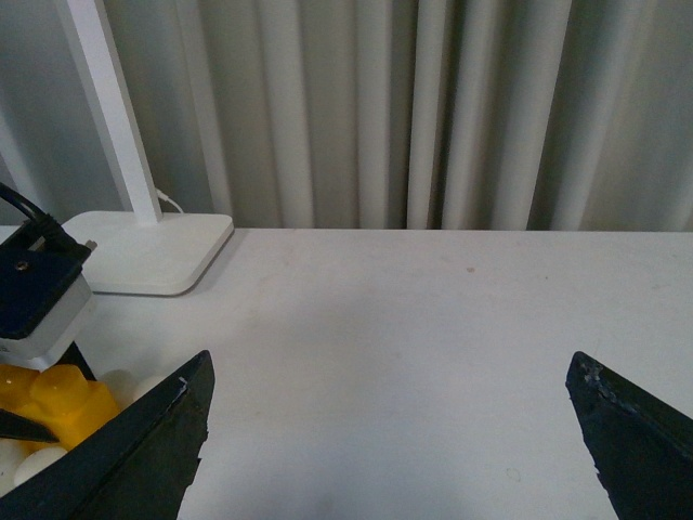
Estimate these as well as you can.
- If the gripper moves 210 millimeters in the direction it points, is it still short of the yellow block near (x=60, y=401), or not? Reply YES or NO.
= NO
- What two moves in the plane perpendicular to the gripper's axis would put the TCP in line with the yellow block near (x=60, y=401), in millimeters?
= 161 left and 107 down
